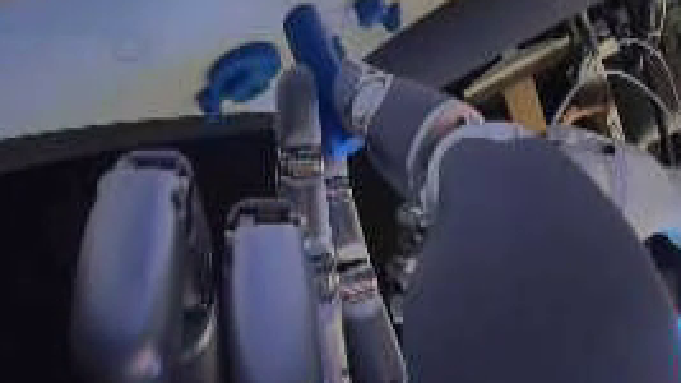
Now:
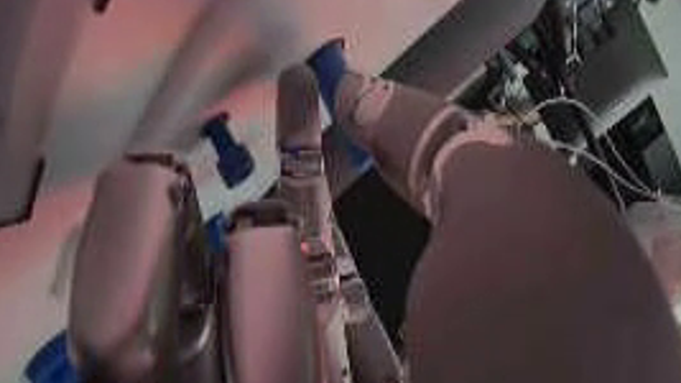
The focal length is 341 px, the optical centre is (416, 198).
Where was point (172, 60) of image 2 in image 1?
out of view
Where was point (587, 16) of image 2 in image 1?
[675, 16]
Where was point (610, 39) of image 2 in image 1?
out of view
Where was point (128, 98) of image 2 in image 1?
out of view
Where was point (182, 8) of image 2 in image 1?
out of view
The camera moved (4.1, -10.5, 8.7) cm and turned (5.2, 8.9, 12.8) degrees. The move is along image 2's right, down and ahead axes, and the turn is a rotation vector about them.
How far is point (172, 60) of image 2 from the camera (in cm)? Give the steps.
Same point in image 1: out of view, so can't triangulate
Estimated depth ≈ 7.9 cm
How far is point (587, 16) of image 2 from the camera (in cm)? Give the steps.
Same point in image 1: (675, 16)
Lens distortion: too large to triangulate
Estimated depth ≈ 124.9 cm
